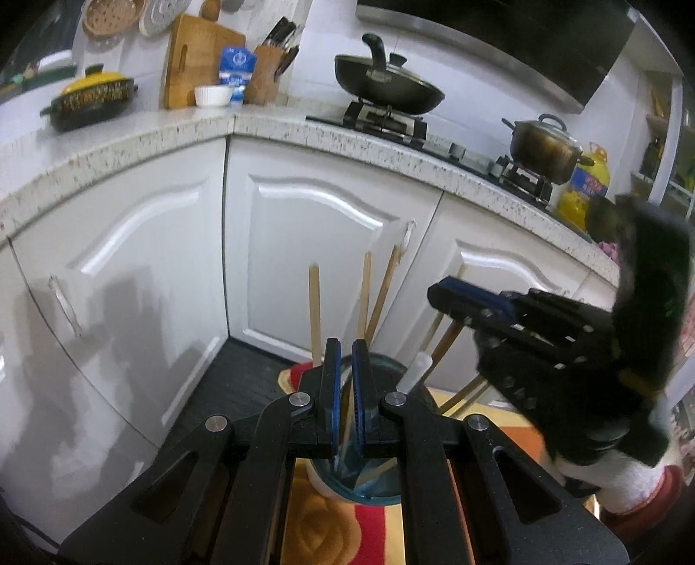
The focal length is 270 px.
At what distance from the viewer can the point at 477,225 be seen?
0.47 meters

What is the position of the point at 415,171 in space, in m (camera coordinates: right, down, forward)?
(0.124, -0.195, 0.422)

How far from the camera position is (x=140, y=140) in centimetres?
23.2

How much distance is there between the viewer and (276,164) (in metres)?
0.48

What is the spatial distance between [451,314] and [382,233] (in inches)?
15.57

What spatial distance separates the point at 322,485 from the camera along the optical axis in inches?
7.95

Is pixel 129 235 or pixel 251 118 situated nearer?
pixel 129 235

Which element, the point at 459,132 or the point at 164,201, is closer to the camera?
the point at 164,201

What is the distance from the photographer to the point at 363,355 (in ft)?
0.35

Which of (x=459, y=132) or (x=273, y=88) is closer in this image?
(x=273, y=88)

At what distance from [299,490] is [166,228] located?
1.481 feet

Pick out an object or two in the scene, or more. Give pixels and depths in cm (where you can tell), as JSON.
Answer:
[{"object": "white plastic handle", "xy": [415, 372], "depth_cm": 20.0}, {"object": "utensil cup", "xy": [324, 483]}]

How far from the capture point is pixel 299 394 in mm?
81

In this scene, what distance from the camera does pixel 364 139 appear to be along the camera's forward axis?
1.339ft

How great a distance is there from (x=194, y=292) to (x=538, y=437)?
2.531 ft

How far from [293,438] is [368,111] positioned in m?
0.78

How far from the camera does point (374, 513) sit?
211mm

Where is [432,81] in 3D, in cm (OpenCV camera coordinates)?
(32.2, -73.9, 72.8)
